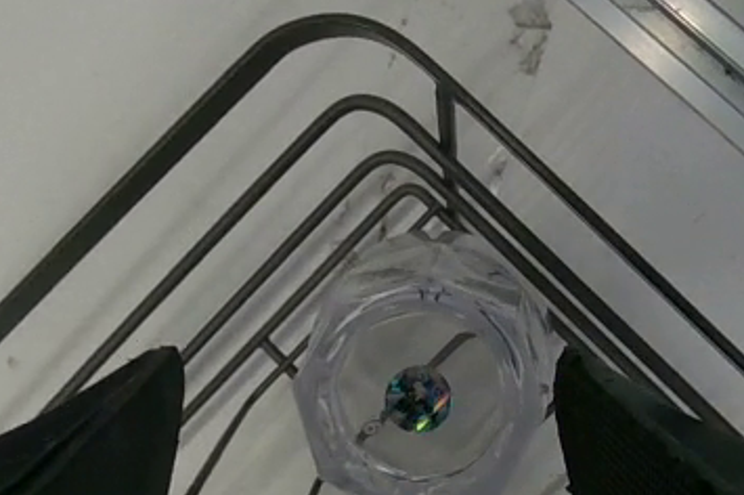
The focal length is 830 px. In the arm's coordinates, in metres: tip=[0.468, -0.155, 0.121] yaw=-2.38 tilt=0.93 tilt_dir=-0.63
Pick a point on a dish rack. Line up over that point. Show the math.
Dish rack: at (441, 196)
Where the gripper would land: (368, 349)
Offset right in the picture ≈ 0.001 m
Offset up in the picture ≈ 0.037 m
Picture right, in the arm's axes = (cos(yaw), sin(yaw)) = (cos(-2.38), sin(-2.38)) = (-0.724, -0.690)
Picture up, in the arm's axes = (-sin(yaw), cos(yaw)) = (0.690, -0.724)
Move = offset right × picture right + offset up × picture up = 0.001 × (-0.724, -0.690) + 0.037 × (0.690, -0.724) = (0.025, -0.027) m
Target = tip + move = (0.468, -0.155) + (0.025, -0.027) = (0.493, -0.182) m
Length of the move = √(0.025² + (-0.027)²) = 0.037 m
Lined up to begin with (within 0.02 m)? 0.037 ≥ 0.02, so no
